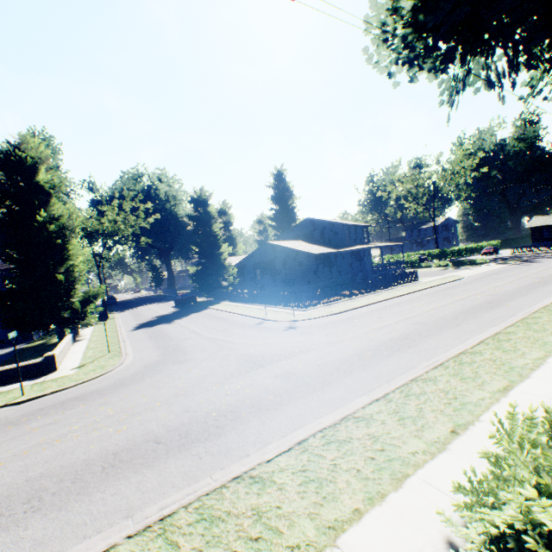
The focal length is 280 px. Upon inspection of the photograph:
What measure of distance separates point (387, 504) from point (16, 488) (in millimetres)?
7145

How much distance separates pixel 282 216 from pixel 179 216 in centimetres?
2496

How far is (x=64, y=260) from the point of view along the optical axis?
21.5 metres

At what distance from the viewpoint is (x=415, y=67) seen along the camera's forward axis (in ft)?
20.3

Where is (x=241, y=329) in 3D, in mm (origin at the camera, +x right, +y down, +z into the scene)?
(-2211, 3412, 17469)

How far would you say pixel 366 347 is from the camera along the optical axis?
11.2 meters

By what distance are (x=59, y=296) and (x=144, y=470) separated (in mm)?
20642

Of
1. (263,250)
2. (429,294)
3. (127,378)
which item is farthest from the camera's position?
(263,250)

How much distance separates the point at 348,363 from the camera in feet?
32.0

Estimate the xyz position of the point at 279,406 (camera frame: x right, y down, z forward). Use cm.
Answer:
(8, 353, 745)

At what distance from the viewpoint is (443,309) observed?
15.7 m

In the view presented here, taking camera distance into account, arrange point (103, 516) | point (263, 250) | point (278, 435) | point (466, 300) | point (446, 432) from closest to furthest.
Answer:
point (103, 516) < point (446, 432) < point (278, 435) < point (466, 300) < point (263, 250)

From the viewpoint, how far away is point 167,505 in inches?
185

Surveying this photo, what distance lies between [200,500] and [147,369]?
341 inches

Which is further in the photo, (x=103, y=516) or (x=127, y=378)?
(x=127, y=378)

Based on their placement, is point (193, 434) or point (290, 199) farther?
point (290, 199)

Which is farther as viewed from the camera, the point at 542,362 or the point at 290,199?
the point at 290,199

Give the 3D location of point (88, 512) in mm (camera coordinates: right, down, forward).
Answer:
(-3242, 4091, 4770)

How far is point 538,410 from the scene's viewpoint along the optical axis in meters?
5.71

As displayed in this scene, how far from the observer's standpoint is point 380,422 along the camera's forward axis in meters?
6.01

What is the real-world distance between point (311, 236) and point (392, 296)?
21.7m

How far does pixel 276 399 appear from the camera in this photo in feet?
25.7

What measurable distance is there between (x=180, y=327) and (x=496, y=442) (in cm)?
2028
